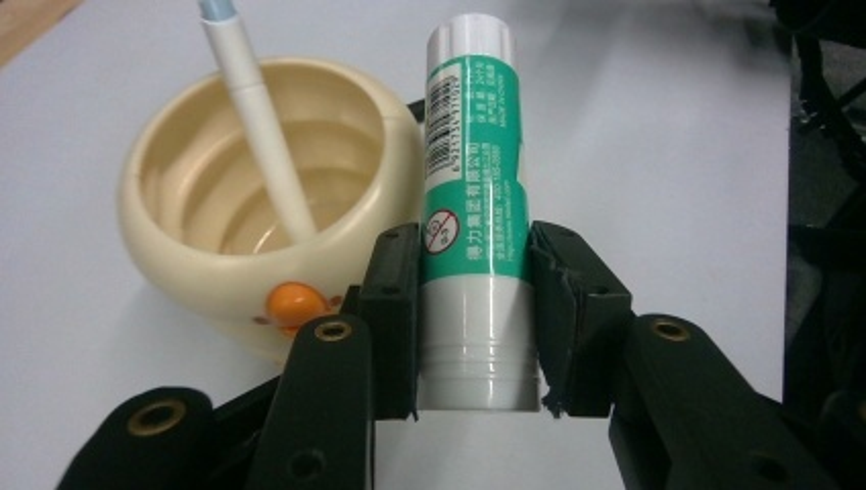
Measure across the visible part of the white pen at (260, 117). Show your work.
Real size ~ 1.1 cm
Opposite edges: (244, 123), (274, 112)
Size in pixels = sqrt((274 - 244)**2 + (123 - 112)**2) = 32 px
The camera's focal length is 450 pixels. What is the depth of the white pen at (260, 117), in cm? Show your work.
Depth = focal length * real size / size in pixels = 450 * 1.1 / 32 = 15.5 cm
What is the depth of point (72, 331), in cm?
21.5
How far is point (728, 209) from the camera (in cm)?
24.2
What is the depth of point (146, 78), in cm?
29.5
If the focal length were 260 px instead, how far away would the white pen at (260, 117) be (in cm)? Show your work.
Depth = focal length * real size / size in pixels = 260 * 1.1 / 32 = 8.9 cm
